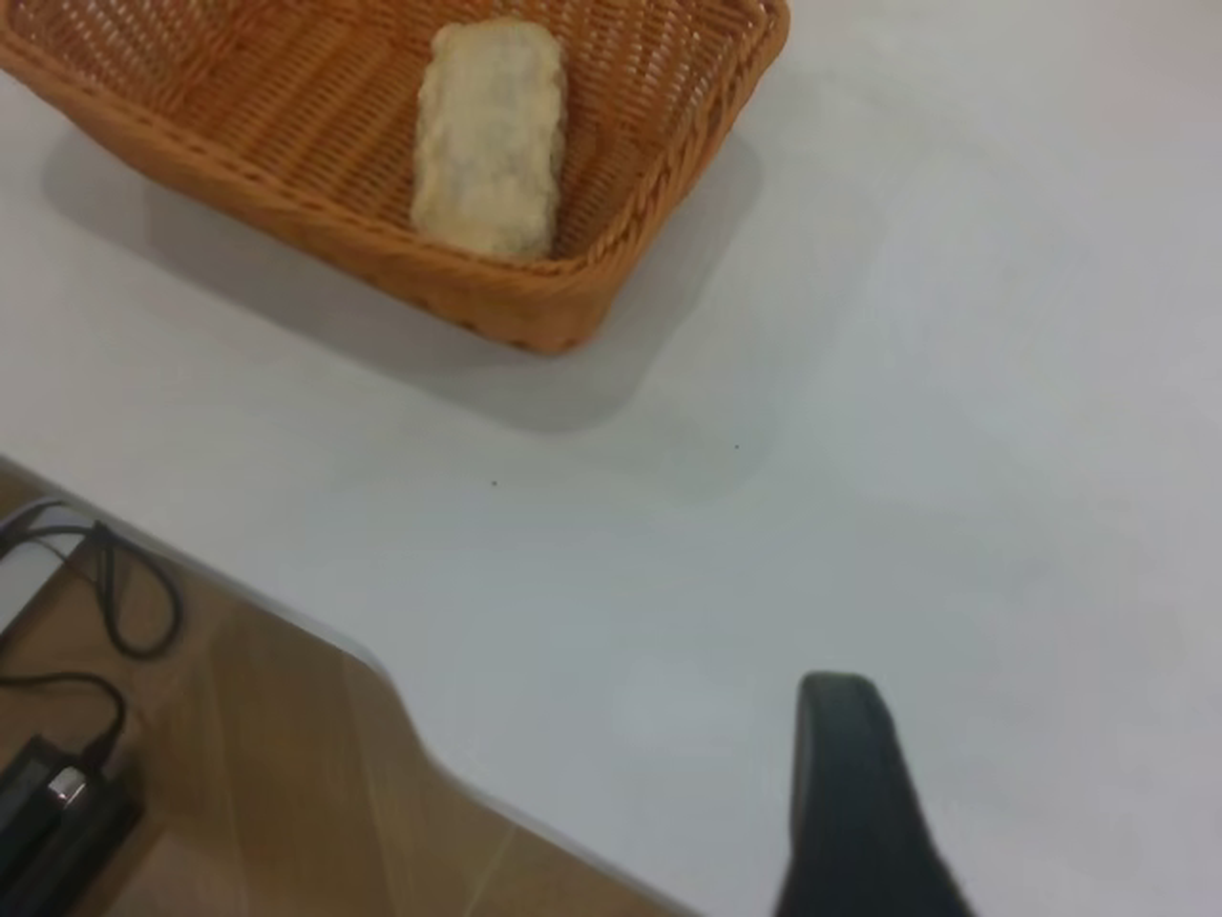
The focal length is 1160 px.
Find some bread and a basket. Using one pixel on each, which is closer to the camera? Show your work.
Bread: at (489, 128), depth ≈ 48.4 cm
Basket: at (270, 109), depth ≈ 54.8 cm
Depths: 48.4 < 54.8
Closer: bread
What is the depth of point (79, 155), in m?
0.538
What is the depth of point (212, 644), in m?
1.321
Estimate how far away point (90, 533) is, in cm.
138.0
